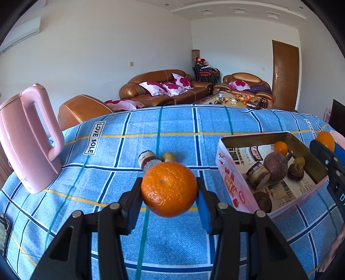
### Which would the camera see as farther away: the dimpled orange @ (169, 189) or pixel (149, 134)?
pixel (149, 134)

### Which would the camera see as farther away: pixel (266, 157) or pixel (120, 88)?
pixel (120, 88)

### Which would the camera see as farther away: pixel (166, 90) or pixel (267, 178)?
pixel (166, 90)

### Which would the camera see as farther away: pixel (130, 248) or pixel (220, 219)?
pixel (130, 248)

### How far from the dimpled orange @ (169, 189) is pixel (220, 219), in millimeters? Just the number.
41

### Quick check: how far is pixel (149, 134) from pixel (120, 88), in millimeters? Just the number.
2368

